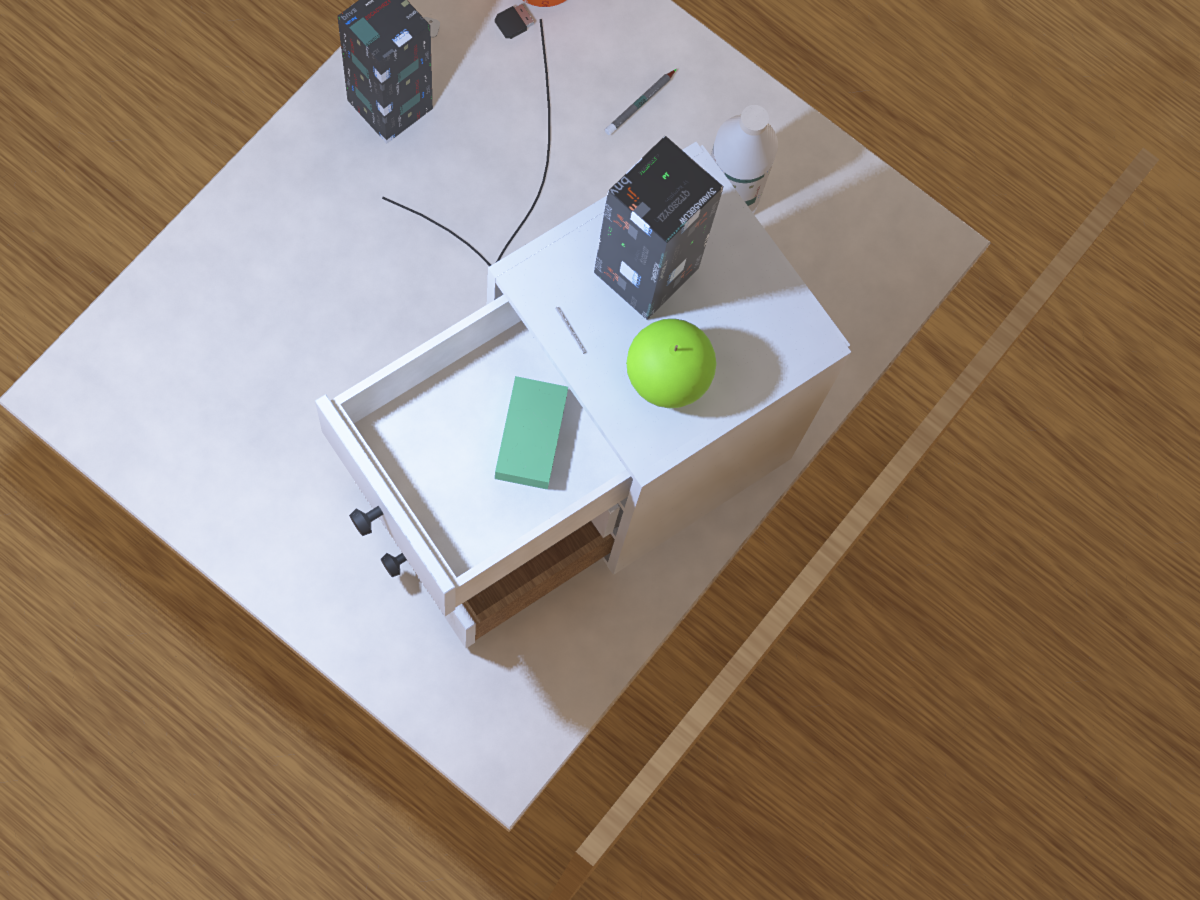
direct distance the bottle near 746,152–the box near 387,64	0.40 metres
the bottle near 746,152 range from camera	2.22 metres
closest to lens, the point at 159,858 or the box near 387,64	the box near 387,64
